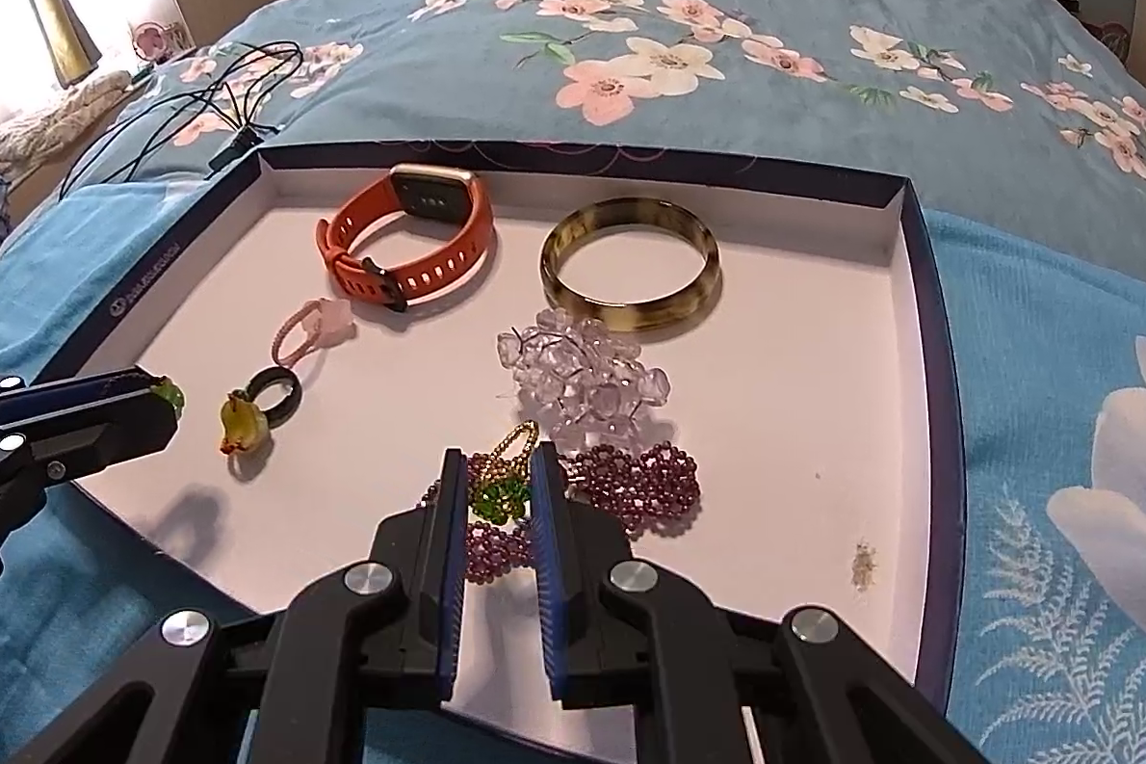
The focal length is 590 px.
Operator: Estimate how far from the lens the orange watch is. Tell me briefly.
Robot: 230 mm.
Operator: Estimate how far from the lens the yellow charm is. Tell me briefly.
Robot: 175 mm.
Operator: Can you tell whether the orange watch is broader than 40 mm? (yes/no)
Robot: Yes.
